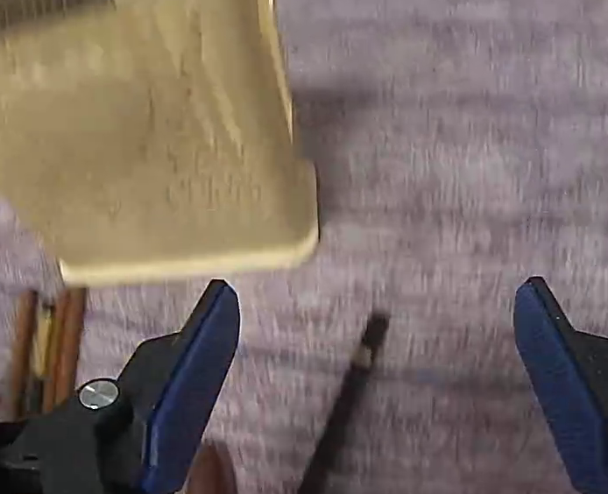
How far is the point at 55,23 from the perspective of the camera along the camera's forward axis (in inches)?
5.39

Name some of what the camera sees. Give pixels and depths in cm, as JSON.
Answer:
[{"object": "single dark chopstick", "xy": [313, 469], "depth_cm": 18.3}]

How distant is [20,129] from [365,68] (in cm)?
21.1

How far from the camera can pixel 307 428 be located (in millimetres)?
195

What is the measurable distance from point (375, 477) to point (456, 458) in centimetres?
2.9

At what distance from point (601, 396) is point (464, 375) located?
0.401 feet

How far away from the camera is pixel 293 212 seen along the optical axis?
8.74 inches

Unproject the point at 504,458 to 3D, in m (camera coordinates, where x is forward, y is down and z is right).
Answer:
(0.172, 0.078, 0.067)

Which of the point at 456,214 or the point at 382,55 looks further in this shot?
the point at 382,55

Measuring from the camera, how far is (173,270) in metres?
0.24

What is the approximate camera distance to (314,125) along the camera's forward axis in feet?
0.95

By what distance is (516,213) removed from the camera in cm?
23.0

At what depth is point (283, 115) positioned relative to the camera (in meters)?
0.19

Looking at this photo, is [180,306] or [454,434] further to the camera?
[180,306]

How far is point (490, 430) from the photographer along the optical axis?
179mm

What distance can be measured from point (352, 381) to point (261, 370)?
0.04 m

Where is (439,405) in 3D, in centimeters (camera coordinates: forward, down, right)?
(18.9, 6.0, 4.8)

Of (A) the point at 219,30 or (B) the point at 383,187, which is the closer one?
(A) the point at 219,30
